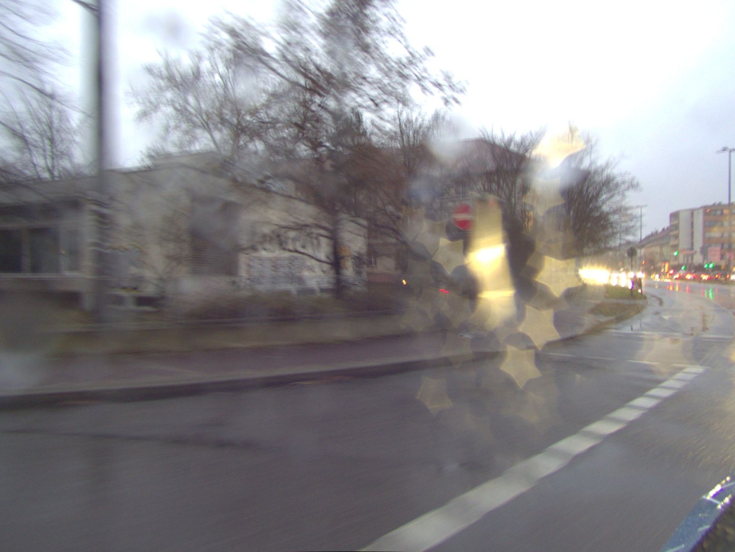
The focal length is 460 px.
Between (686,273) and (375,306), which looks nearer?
(375,306)

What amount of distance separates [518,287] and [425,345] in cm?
810

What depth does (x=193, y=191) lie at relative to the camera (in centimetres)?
1076

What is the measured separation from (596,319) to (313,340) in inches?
386

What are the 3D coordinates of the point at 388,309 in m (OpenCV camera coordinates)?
(0.47, 0.75, 10.46)

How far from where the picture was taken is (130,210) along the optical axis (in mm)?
14593

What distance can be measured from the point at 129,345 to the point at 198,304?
1360mm

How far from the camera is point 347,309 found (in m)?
9.98

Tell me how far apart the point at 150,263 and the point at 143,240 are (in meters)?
2.46

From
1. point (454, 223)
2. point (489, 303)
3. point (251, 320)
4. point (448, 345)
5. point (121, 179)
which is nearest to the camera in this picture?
point (251, 320)

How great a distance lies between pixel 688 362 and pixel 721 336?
4525 millimetres

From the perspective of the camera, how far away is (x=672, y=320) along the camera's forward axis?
14.9 meters

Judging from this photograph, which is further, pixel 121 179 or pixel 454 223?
pixel 121 179

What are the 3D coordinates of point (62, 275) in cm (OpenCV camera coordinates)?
(-508, -1, 741)

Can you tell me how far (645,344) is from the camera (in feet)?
33.9

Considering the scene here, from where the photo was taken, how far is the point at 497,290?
14162mm

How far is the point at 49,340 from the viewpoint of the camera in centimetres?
730

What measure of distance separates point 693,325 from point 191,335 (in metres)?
13.7

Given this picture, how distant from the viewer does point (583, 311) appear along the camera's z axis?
55.3ft

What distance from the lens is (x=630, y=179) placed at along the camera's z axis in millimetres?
30567

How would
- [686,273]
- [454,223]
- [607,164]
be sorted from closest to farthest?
[454,223], [607,164], [686,273]

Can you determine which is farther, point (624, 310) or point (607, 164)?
point (607, 164)

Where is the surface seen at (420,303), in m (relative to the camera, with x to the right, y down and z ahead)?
(1.29, 0.64, 11.25)
